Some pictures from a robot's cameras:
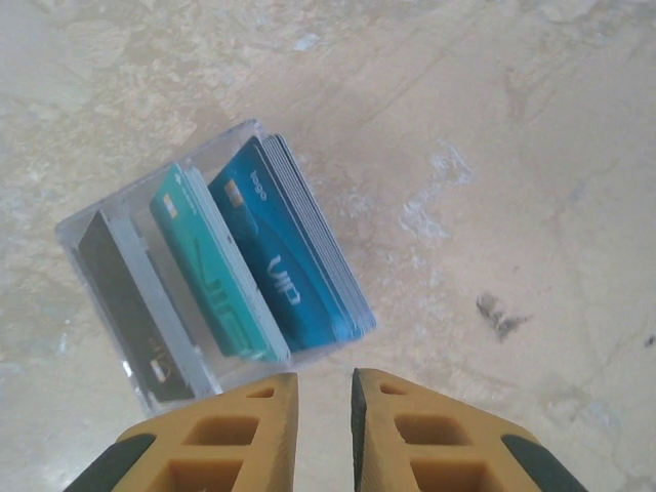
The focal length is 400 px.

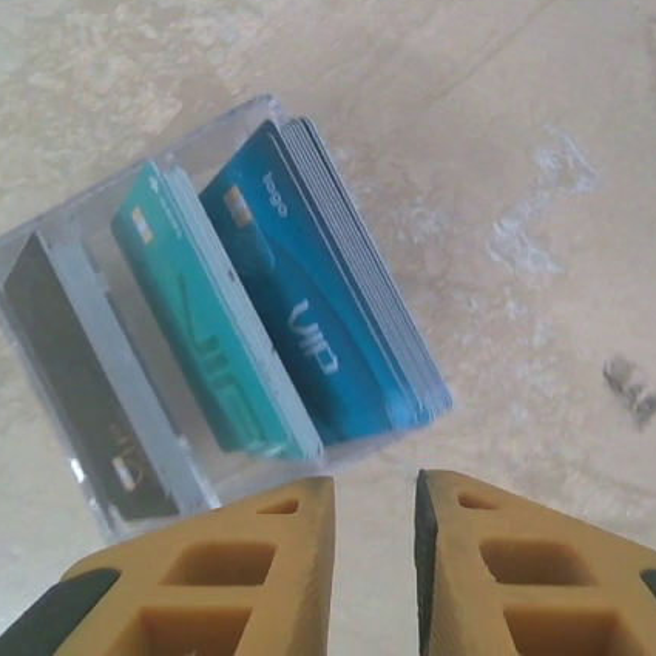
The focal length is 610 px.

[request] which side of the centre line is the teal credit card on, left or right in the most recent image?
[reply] Left
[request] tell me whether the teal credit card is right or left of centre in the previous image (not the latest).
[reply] Left
